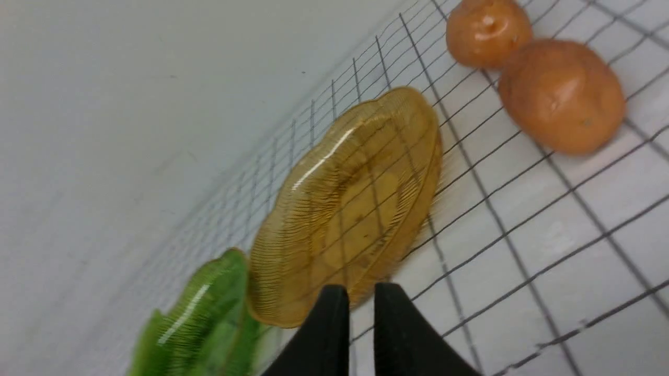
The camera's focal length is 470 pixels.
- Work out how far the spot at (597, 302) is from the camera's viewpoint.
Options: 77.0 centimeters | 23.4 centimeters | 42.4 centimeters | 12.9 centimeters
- 23.4 centimeters
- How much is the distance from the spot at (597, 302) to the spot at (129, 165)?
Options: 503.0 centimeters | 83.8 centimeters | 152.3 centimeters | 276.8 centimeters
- 83.8 centimeters
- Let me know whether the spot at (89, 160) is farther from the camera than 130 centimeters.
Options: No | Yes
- No
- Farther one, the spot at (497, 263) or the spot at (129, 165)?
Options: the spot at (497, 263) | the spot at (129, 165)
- the spot at (129, 165)
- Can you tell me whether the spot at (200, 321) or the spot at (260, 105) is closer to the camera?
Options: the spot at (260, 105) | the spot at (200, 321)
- the spot at (200, 321)
